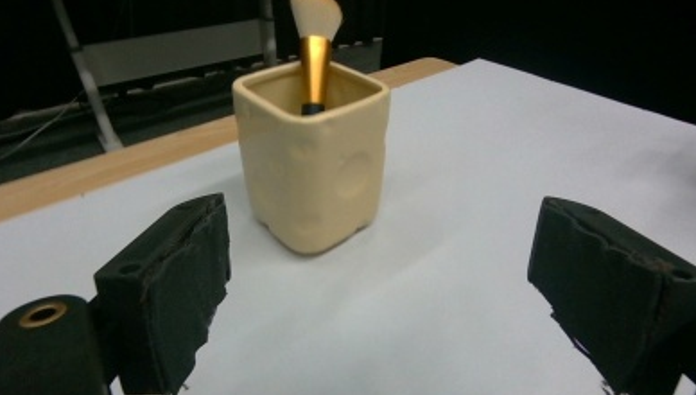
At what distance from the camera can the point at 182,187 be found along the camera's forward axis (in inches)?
13.66

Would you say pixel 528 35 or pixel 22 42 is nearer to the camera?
pixel 528 35

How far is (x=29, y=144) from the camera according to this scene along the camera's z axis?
1.587 meters

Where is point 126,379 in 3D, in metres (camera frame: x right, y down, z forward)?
(-0.039, 0.032, 0.068)

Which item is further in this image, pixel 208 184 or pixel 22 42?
pixel 22 42

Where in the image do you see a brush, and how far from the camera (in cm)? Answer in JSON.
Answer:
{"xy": [316, 43], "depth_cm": 27.1}

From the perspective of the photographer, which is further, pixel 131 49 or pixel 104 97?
pixel 104 97

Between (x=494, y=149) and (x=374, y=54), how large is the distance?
7.506ft

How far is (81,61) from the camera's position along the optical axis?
1.345 metres

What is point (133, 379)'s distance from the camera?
0.221ft

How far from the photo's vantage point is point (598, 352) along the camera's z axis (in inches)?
3.03

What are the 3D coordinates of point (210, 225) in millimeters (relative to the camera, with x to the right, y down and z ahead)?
(-31, 6, 88)

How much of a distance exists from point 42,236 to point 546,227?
0.343m

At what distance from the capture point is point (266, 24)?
1.692m

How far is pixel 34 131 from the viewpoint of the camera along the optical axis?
1664 millimetres

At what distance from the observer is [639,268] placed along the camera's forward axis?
6.8 cm

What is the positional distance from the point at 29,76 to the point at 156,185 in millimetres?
1900

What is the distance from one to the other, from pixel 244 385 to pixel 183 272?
6.26 inches
